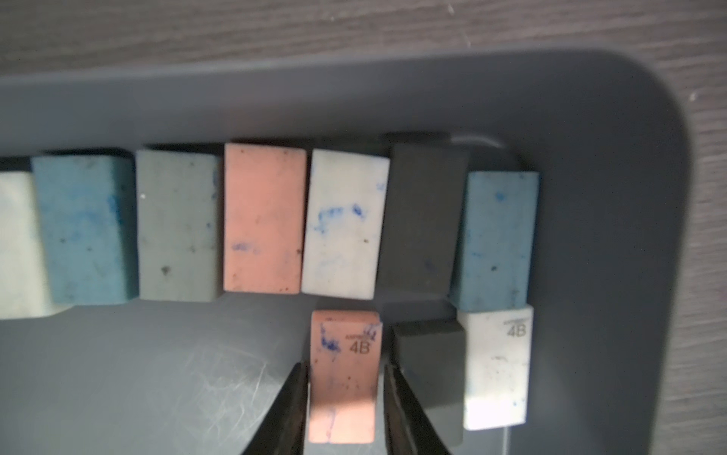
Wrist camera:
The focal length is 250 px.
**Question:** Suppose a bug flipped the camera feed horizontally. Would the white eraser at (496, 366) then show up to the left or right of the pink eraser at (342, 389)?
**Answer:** left

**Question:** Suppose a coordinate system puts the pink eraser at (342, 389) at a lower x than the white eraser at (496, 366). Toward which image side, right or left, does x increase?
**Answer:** right

